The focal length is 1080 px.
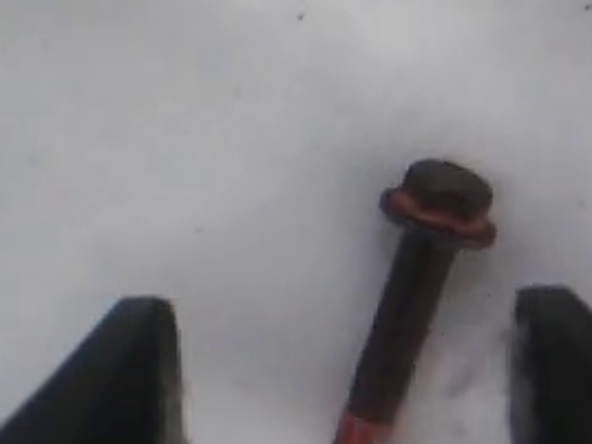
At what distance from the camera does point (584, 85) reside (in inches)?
7.50

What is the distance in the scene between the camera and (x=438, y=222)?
0.599 feet

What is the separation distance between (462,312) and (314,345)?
2.8cm

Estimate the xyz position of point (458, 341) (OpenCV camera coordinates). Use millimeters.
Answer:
(30, 22, 206)

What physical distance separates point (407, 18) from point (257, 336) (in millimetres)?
66

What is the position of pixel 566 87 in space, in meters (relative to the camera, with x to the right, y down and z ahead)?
(0.048, -0.024, 0.191)

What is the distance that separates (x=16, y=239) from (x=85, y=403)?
0.396 feet

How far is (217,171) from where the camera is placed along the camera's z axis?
0.663 feet

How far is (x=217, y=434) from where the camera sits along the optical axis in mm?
216

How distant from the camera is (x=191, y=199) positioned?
20.4 centimetres

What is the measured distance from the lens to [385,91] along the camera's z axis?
0.639ft

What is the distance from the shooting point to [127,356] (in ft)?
0.336

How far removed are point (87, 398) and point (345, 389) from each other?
119mm

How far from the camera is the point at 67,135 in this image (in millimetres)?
203

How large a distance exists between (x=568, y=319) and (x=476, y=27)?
93 millimetres

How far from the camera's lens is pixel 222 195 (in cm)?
20.3

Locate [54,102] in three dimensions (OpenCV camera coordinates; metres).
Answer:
(-0.045, -0.022, 0.202)

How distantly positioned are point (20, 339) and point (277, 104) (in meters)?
0.067
